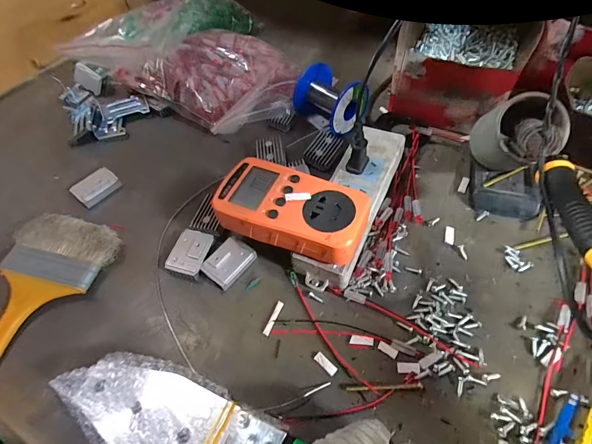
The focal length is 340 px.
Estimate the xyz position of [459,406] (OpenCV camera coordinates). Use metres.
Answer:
(0.121, 0.136, 0.251)

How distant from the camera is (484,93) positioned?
367 mm

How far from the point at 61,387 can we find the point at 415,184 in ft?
1.171

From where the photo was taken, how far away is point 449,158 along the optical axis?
1.287ft

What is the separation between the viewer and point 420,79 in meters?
0.387

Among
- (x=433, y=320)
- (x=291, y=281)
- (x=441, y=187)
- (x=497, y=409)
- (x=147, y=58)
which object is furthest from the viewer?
(x=147, y=58)

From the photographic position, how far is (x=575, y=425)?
9.33 inches

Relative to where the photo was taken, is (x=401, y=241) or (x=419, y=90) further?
(x=419, y=90)

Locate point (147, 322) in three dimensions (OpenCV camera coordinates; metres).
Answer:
(-0.129, 0.087, 0.296)

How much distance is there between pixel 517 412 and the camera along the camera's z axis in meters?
0.245

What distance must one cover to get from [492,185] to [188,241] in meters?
0.318

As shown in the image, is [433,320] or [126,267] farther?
[126,267]

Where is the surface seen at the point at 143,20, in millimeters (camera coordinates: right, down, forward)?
(-236, -312, 529)

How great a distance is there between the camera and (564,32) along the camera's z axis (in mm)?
392

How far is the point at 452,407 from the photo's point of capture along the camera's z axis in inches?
9.87

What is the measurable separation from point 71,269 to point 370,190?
0.942 ft

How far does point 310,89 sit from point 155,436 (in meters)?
0.372

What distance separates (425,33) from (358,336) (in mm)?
437

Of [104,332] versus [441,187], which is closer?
[104,332]

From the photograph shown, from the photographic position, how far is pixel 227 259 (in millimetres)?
318

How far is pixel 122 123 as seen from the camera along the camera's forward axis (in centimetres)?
46.5

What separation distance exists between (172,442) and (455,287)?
248 mm

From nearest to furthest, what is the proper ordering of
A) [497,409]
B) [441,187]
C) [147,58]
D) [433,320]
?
1. [497,409]
2. [433,320]
3. [441,187]
4. [147,58]
